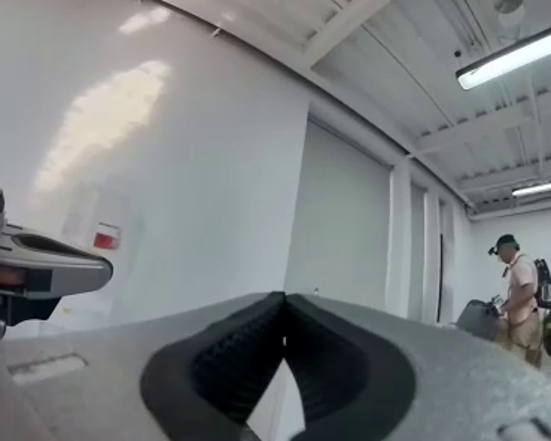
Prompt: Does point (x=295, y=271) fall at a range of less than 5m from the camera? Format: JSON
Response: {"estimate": true}

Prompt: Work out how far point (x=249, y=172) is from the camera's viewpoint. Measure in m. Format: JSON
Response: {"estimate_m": 1.54}

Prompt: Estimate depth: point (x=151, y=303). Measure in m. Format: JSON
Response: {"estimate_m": 1.15}

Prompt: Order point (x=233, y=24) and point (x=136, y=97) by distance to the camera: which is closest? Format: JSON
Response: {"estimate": "point (x=136, y=97)"}

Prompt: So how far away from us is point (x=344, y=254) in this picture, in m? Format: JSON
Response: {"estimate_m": 2.23}

